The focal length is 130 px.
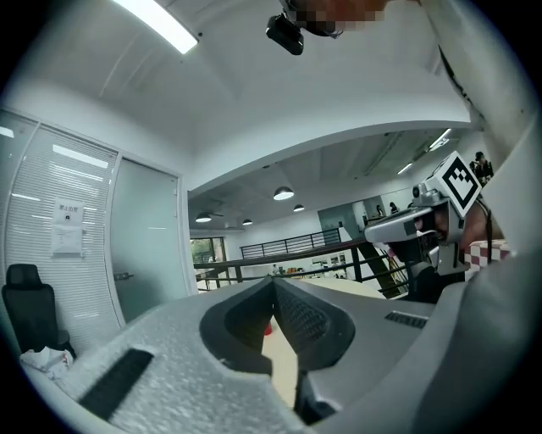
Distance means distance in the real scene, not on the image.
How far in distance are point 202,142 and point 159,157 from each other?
2.579 ft

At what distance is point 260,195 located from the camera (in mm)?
5886

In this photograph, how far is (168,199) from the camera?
1.496 metres

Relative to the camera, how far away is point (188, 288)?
1.432 meters

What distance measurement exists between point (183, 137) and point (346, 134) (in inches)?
99.39

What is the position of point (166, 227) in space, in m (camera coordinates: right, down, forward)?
(-1.370, 0.142, 1.393)

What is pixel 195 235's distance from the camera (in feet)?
15.556

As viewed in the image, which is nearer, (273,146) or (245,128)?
(273,146)

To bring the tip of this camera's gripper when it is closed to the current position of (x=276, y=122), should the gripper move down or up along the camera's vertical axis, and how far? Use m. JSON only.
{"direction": "up", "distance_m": 1.280}

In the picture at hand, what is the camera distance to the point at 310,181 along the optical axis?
595.4 cm

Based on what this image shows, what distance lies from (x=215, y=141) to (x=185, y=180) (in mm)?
775

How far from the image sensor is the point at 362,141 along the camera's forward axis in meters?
3.375

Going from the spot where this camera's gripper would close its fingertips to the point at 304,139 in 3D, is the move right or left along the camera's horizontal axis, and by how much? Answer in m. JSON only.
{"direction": "right", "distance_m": 0.364}

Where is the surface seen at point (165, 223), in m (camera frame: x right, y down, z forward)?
(-1.380, 0.087, 1.390)

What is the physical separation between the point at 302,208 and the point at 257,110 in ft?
15.621

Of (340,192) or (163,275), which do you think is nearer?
(163,275)

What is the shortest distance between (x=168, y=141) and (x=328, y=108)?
7.644 ft

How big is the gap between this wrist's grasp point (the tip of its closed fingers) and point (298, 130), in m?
1.654

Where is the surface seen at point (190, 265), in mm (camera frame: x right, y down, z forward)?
(-1129, 681, 1539)

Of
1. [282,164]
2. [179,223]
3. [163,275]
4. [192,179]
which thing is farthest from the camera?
[282,164]

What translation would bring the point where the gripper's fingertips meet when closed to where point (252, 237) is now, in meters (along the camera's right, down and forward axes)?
(-1.126, 1.201, 7.391)

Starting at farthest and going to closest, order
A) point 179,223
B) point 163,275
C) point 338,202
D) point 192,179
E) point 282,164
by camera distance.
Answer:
point 338,202, point 282,164, point 192,179, point 179,223, point 163,275

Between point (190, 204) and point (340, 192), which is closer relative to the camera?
point (190, 204)

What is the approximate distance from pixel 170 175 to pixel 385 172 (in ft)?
30.168

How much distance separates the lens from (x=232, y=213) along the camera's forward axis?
5075 millimetres

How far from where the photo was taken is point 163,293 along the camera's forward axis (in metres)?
1.113

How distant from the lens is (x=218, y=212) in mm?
4801
